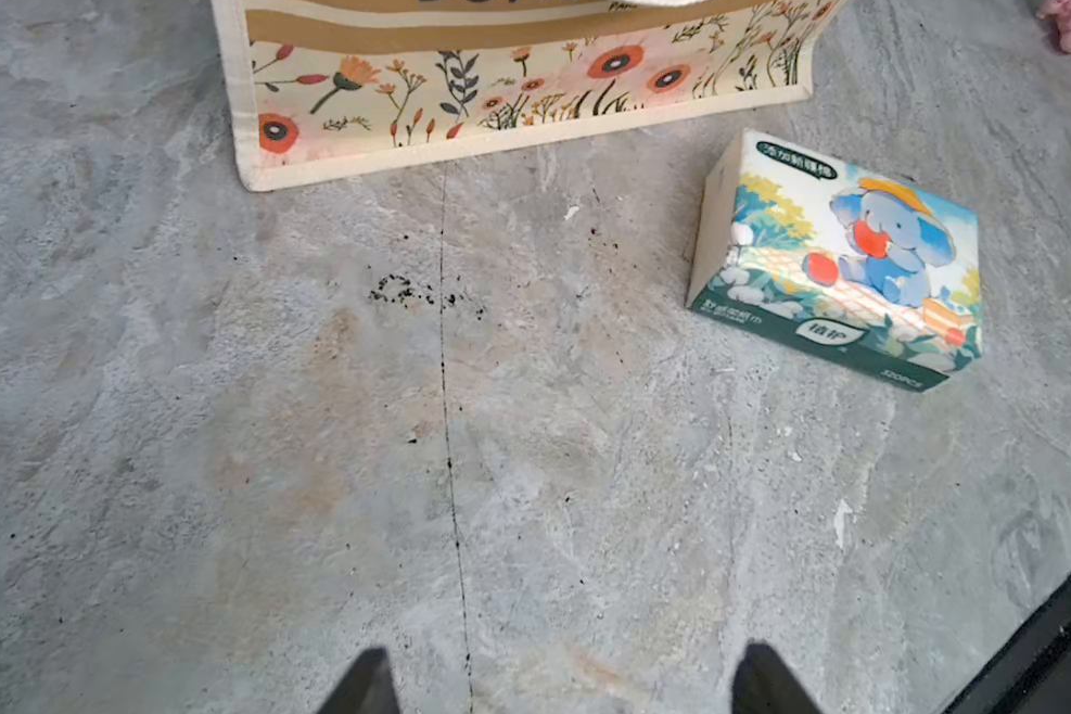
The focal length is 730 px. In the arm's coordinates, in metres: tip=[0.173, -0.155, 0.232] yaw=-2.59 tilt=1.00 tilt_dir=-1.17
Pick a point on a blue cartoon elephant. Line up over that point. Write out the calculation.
Blue cartoon elephant: pixel (846, 263)
Going straight down, the gripper lands at: (430, 687)
Gap right in the image ≈ 0.187 m
Gap up in the image ≈ 0.175 m
Image right, in the arm's axes = (cos(yaw), sin(yaw)) = (cos(-2.59), sin(-2.59)) = (-0.852, -0.524)
Image up, in the arm's axes = (-sin(yaw), cos(yaw)) = (0.524, -0.852)
Move = gap right × image right + gap up × image up = 0.187 × (-0.852, -0.524) + 0.175 × (0.524, -0.852) = (-0.068, -0.247) m
Goal = tip + move = (0.173, -0.155) + (-0.068, -0.247) = (0.105, -0.402) m
Distance to move = √((-0.068)² + (-0.247)²) = 0.256 m
Lined up already (within 0.02 m)? 0.256 ≥ 0.02, so no
